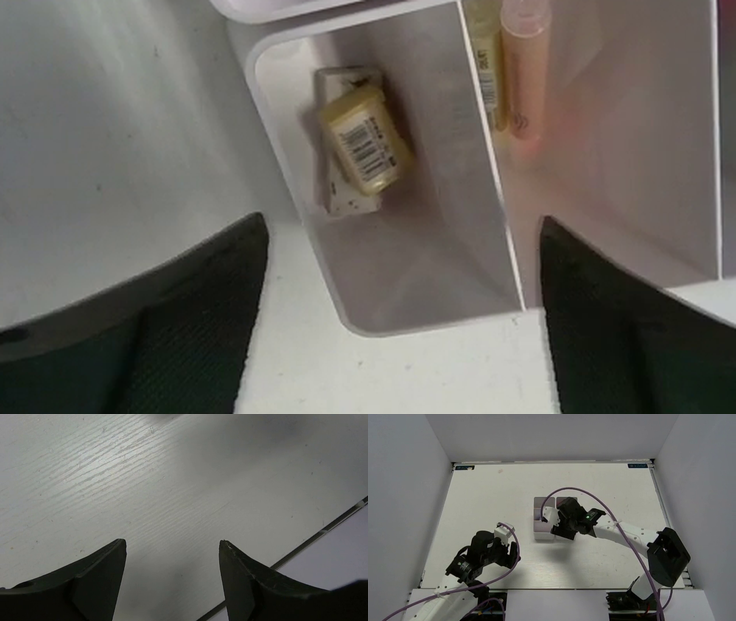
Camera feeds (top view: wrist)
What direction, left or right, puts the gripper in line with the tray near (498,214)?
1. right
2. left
1
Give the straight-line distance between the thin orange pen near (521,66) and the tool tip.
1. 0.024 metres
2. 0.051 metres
2
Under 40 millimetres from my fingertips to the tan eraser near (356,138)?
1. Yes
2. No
2
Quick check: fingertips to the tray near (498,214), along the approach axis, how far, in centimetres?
1.1 centimetres
